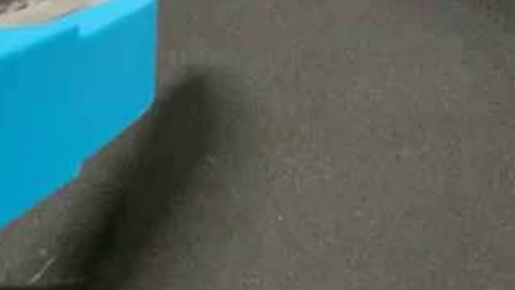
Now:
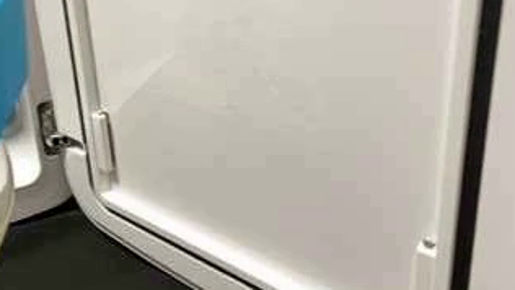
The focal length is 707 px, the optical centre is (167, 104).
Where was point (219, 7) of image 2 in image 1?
out of view
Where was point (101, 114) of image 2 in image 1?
out of view
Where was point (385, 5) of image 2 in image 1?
out of view
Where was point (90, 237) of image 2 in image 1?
out of view
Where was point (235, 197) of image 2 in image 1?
out of view
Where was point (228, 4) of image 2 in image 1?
out of view
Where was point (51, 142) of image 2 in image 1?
out of view
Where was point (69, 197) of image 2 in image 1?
out of view
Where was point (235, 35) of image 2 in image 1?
out of view
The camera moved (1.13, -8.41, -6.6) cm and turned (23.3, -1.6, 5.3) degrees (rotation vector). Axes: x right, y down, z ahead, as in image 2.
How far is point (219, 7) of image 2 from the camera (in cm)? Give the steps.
Match in image 1: out of view, so can't triangulate
Depth ≈ 28.7 cm
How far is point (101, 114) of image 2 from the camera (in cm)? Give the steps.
Match in image 1: out of view, so can't triangulate
Depth ≈ 37.5 cm
